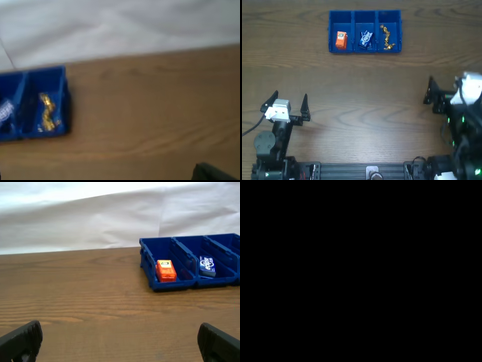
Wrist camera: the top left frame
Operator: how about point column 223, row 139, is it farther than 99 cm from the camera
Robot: no
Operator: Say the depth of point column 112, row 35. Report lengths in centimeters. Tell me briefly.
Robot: Roughly 59.6 cm from the viewpoint.
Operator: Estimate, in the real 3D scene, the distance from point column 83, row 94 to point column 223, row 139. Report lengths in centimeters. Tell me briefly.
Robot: That's roughly 33.0 cm.
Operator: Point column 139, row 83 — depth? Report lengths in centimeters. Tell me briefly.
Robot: 56.6 cm or so.
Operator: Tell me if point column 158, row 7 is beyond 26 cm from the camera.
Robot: yes
